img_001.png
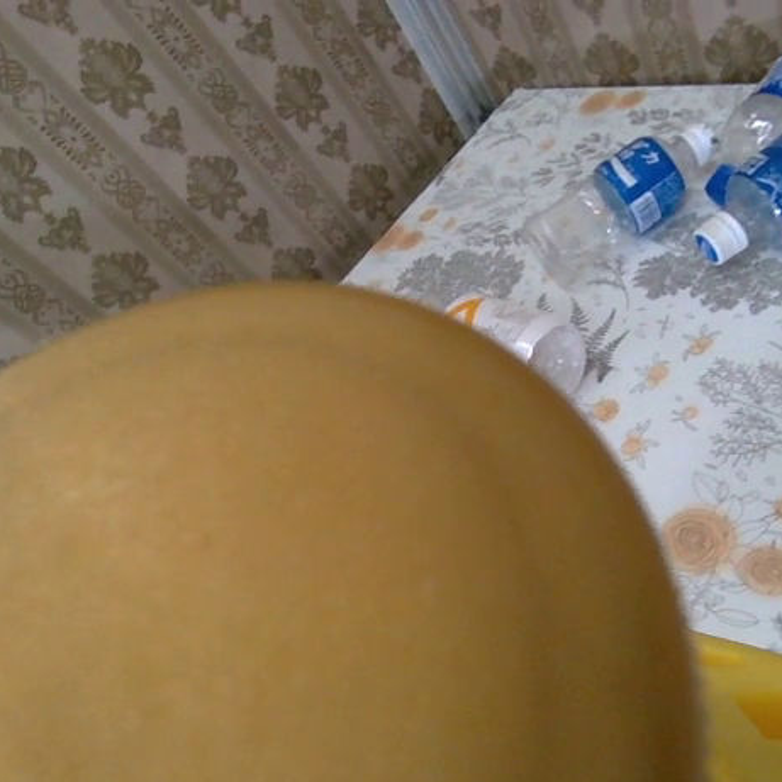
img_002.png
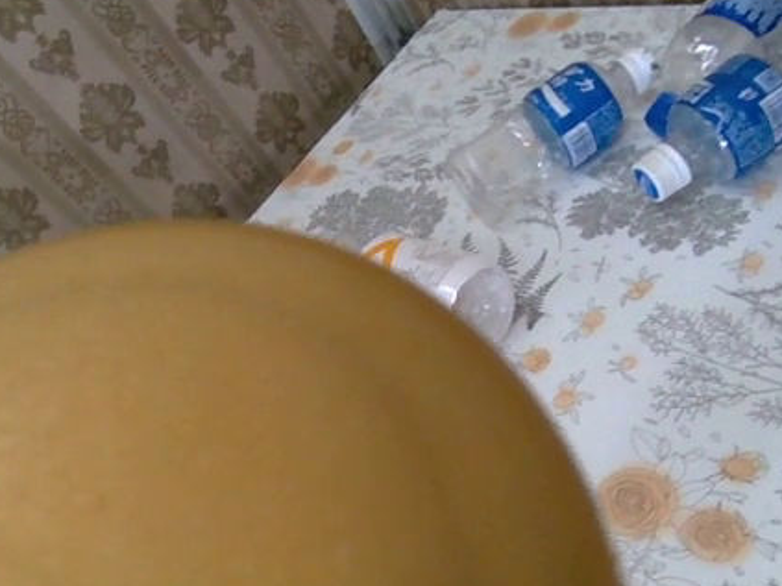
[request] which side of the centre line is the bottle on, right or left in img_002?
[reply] Right
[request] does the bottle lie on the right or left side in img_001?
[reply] Right
